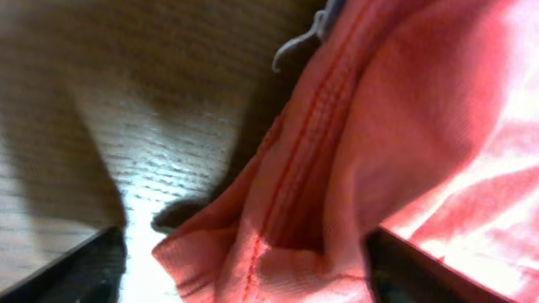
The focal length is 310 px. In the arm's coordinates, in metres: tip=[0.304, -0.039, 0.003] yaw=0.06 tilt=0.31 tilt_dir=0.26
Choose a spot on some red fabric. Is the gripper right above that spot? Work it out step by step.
Red fabric: at (411, 119)
Where the gripper would land: (240, 242)
Offset right in the picture ≈ 0.047 m
Offset up in the picture ≈ 0.038 m
Picture right, in the arm's axes = (cos(yaw), sin(yaw)) = (cos(0.06), sin(0.06)) = (0.998, 0.060)
Picture up, in the arm's axes = (-sin(yaw), cos(yaw)) = (-0.060, 0.998)
Move = offset right · picture right + offset up · picture up = 0.047 · (0.998, 0.060) + 0.038 · (-0.060, 0.998) = (0.045, 0.041) m
New position = tip + move = (0.304, -0.039) + (0.045, 0.041) = (0.349, 0.002) m
Distance to move = √(0.045² + 0.041²) = 0.061 m
Lined up (within 0.02 m)? 0.061 ≥ 0.02, so no
